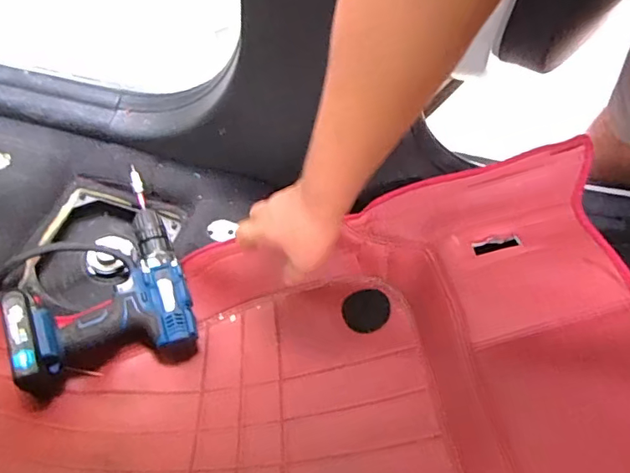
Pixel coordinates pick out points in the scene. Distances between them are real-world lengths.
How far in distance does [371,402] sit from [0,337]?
0.46m

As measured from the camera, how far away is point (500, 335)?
0.52 metres

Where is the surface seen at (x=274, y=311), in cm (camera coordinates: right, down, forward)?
(-5.3, 9.8, 67.1)

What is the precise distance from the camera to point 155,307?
2.021 feet

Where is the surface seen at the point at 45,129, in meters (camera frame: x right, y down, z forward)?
(-0.410, -0.163, 0.767)

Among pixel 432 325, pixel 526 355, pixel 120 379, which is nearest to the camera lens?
pixel 526 355

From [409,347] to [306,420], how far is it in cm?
13.8

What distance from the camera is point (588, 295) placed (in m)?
0.51

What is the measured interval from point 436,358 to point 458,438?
8.2 centimetres

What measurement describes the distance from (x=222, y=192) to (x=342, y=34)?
393mm

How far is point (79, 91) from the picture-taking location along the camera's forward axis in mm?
763

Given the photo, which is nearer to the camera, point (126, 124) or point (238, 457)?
point (238, 457)

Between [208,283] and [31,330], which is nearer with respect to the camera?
[31,330]

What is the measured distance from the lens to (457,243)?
0.57 metres

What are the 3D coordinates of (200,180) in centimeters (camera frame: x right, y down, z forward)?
(-16.1, -7.8, 71.5)

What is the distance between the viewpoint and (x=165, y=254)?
64.2cm

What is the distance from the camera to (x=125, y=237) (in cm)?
76.5

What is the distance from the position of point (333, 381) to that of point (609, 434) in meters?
0.27

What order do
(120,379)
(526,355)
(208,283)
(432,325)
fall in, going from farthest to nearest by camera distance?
(208,283)
(120,379)
(432,325)
(526,355)

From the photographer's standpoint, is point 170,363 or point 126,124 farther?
point 126,124

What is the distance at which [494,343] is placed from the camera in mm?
524

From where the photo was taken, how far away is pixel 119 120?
0.75 meters

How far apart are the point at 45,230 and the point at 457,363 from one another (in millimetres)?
572
